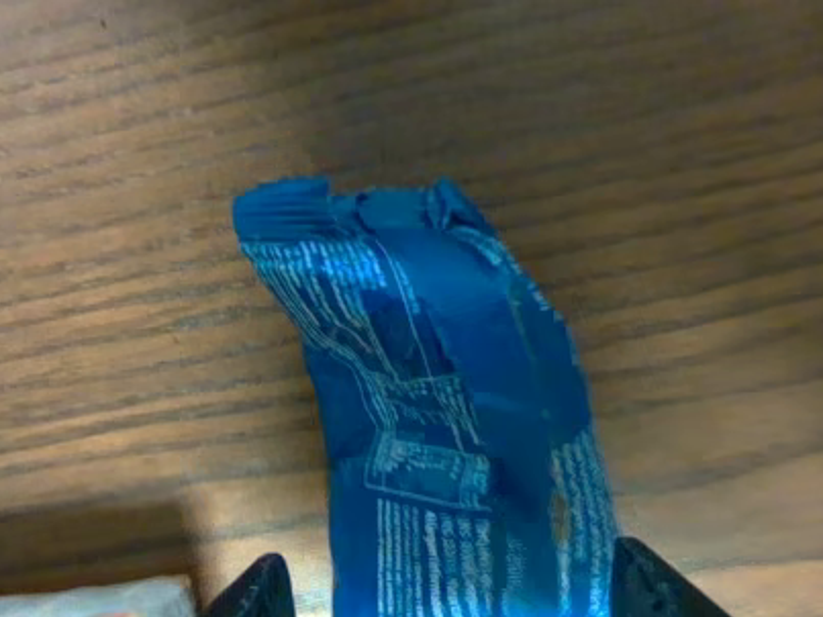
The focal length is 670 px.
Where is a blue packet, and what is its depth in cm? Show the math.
Location: (474, 528)
Endpoints: (332, 482), (590, 427)
Apparent size = √((590 − 332)² + (482 − 427)²) = 264 px
Actual size ≈ 4.5 cm
Distance from the camera = focal length × actual size ÷ apparent size = 670 × 4.5 ÷ 264 = 11.4 cm
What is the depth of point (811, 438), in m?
0.138
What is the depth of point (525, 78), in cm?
14.2
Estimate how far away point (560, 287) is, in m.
0.140
